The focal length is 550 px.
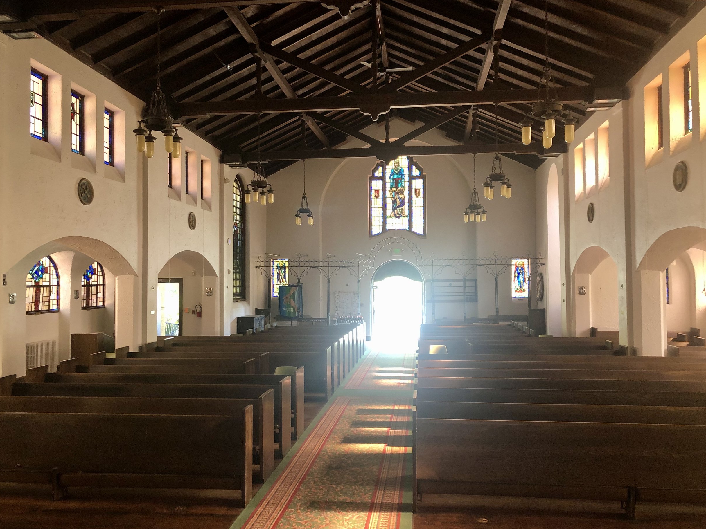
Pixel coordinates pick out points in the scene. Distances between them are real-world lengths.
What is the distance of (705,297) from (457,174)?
25.0 feet

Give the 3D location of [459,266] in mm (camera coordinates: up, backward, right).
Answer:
(-73, -17254, 3368)

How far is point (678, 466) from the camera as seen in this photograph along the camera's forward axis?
4110mm

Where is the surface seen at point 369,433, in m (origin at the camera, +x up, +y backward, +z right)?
(-2.08, -6.72, 0.20)

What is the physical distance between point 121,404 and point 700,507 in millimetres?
5007

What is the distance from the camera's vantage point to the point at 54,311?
1194 cm

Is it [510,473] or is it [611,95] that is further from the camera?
[611,95]

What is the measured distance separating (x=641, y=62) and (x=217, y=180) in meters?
9.59

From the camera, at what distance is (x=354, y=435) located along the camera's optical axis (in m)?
6.62

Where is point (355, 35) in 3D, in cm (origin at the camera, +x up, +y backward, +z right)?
(466, -1109, 5)

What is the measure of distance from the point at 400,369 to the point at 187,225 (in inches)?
221

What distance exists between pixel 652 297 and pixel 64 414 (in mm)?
8587

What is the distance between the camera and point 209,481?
450 cm

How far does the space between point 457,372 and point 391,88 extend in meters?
4.91

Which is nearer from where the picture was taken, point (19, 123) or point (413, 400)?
point (19, 123)

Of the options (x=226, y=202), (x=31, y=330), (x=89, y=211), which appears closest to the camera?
(x=89, y=211)

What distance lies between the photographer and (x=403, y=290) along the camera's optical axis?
22.9m

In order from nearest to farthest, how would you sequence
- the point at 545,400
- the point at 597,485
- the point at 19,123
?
the point at 597,485 < the point at 545,400 < the point at 19,123

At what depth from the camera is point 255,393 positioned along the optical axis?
18.1 ft

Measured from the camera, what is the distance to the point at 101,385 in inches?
226

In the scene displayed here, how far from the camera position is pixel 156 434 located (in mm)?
4518

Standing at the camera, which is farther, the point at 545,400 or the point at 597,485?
the point at 545,400

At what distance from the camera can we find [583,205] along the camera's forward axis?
11.7 meters
